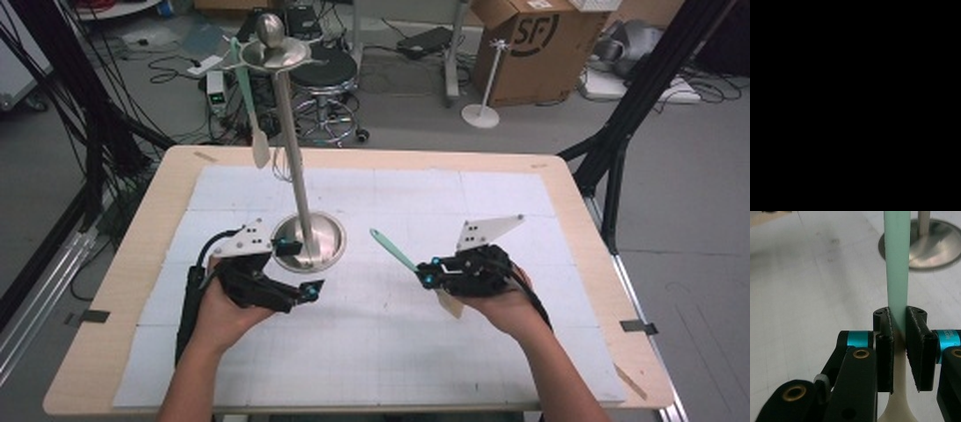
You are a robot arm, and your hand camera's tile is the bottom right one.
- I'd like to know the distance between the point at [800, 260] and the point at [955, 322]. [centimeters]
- I'd say 27.3 cm.
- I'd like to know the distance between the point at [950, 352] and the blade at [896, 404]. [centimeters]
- I'd say 4.2 cm.
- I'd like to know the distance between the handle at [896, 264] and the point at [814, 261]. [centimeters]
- I'd say 27.4 cm.
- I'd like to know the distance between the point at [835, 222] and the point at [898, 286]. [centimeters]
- I'd say 36.7 cm.
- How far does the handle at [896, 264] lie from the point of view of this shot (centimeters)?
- Depth: 9.0 cm.
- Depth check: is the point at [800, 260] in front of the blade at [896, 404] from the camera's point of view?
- No
